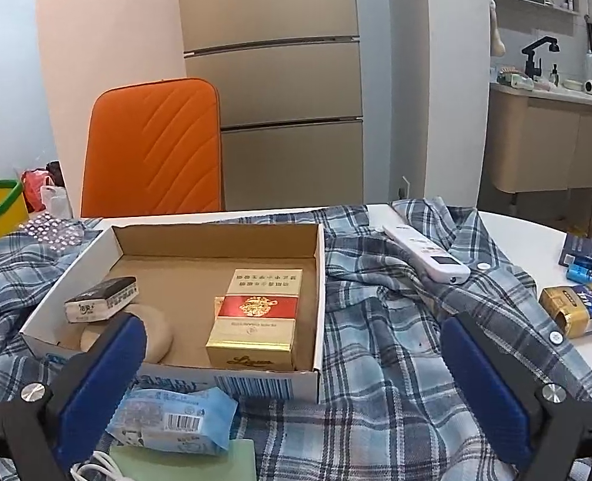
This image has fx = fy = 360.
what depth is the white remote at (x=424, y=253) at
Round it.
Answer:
32 centimeters
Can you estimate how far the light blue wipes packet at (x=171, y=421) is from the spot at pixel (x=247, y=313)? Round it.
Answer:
9 centimeters
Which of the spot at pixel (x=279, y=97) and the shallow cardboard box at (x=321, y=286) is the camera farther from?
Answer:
The spot at pixel (x=279, y=97)
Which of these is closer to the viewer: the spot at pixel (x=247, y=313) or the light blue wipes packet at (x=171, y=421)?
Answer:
The light blue wipes packet at (x=171, y=421)
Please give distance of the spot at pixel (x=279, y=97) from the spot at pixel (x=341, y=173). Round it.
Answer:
31 centimeters
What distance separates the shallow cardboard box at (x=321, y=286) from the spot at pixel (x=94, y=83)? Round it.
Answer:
166 centimeters
